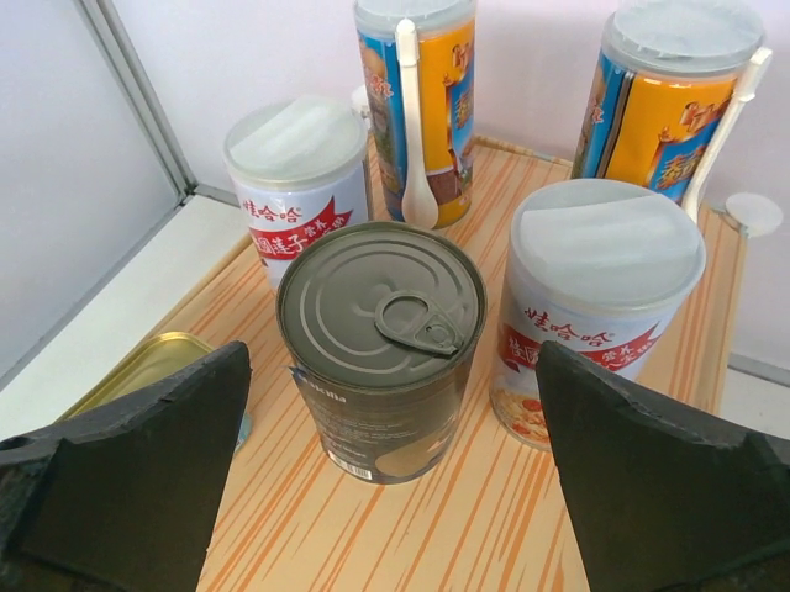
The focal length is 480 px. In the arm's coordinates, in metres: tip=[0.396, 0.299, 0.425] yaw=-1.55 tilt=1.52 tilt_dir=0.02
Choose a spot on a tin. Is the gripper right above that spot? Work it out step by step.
Tin: pixel (383, 301)
Going straight down, the gripper lands at: (394, 364)
Offset right in the picture ≈ -0.003 m
Offset up in the picture ≈ 0.025 m
Picture right, in the arm's axes = (cos(yaw), sin(yaw)) = (cos(-1.55), sin(-1.55)) = (0.021, -1.000)
Picture up, in the arm's axes = (-sin(yaw), cos(yaw)) = (1.000, 0.021)
Move = offset right × picture right + offset up × picture up = -0.003 × (0.021, -1.000) + 0.025 × (1.000, 0.021) = (0.025, 0.004) m
New position = tip + move = (0.396, 0.299) + (0.025, 0.004) = (0.421, 0.303) m
Distance to move = √(0.025² + 0.004²) = 0.025 m
Lined up (within 0.02 m)? 0.025 ≥ 0.02, so no
